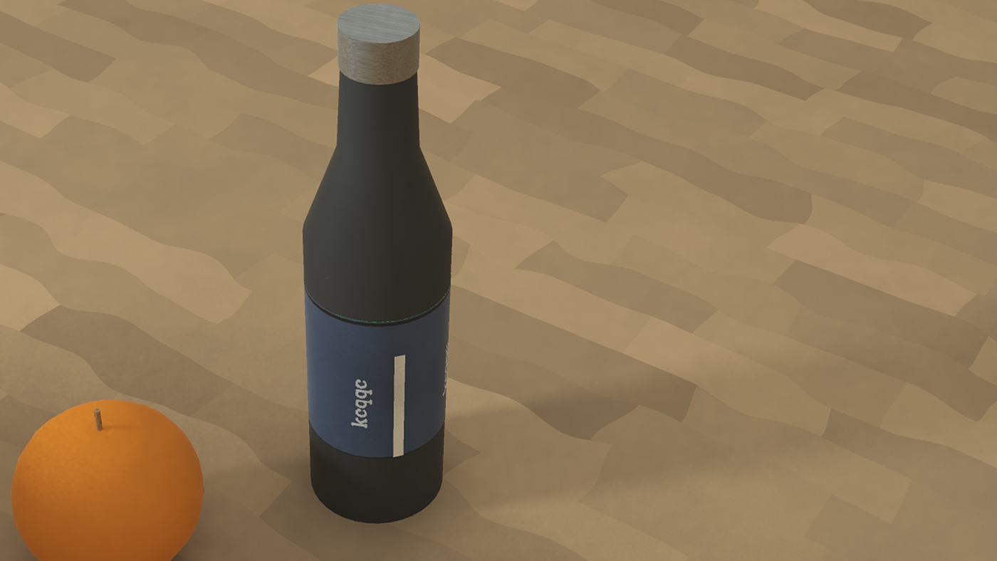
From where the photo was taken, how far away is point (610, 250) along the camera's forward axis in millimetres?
840

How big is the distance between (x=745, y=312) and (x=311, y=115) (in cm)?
30.1

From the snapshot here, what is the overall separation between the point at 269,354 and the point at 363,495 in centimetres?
12.4

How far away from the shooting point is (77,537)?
1.949ft

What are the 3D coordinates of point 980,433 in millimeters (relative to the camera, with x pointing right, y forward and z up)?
(234, 738, -74)

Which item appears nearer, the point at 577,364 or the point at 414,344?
the point at 414,344

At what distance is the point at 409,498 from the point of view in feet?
2.19

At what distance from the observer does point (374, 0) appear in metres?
1.06

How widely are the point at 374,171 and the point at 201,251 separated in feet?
0.89

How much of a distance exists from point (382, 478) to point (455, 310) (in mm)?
156

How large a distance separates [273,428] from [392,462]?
8.9 centimetres

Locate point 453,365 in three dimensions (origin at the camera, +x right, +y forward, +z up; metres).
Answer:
(-0.022, 0.758, -0.042)

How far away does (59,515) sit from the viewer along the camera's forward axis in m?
0.59

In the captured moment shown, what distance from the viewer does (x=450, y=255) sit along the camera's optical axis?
61.2 centimetres

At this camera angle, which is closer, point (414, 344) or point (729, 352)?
point (414, 344)

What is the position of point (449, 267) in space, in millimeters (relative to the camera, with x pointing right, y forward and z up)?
(-20, 615, 5)

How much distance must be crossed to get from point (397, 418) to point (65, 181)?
327mm

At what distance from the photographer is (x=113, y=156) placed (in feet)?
2.91

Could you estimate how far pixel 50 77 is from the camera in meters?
0.95

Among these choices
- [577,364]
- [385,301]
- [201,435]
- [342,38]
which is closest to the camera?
[342,38]

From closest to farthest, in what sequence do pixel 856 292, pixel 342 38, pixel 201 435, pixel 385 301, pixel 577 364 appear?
pixel 342 38, pixel 385 301, pixel 201 435, pixel 577 364, pixel 856 292

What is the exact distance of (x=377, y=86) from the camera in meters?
0.55

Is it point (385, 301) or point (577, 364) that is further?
point (577, 364)
